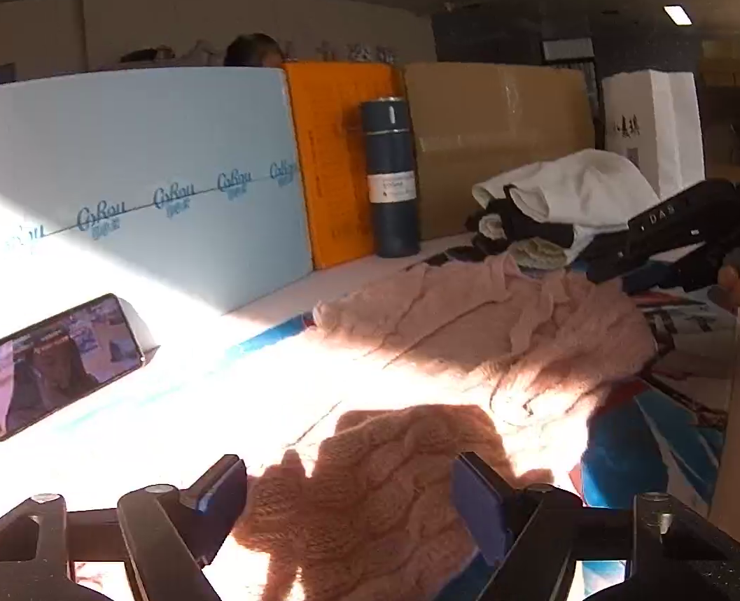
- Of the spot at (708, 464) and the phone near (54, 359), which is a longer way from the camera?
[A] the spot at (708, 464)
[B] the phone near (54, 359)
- B
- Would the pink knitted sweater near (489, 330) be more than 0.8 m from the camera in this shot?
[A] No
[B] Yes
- A
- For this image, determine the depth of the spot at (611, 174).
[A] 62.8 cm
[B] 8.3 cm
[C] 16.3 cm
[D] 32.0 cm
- A
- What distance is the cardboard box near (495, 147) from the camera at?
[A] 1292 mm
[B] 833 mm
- B
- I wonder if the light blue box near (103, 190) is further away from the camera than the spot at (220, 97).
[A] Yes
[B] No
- B
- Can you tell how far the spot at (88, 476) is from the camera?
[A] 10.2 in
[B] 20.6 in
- A
